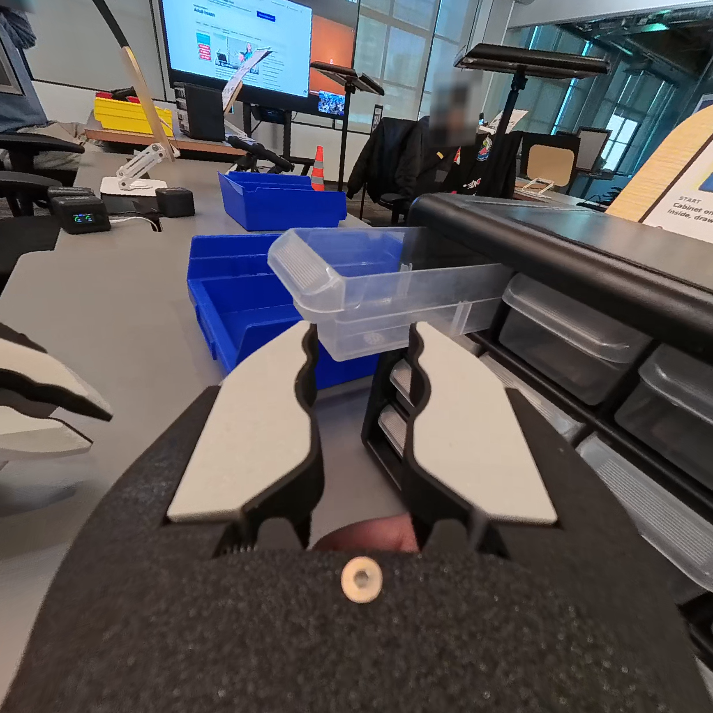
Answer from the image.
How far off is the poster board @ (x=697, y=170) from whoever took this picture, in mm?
Around 298 millimeters.
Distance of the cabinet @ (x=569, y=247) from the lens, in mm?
124 millimeters, roughly.
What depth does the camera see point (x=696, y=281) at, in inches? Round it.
Its depth is about 4 inches.
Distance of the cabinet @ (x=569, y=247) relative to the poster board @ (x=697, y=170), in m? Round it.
approx 0.32 meters
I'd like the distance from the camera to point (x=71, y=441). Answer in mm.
About 196 millimeters from the camera.
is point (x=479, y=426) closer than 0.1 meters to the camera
Yes
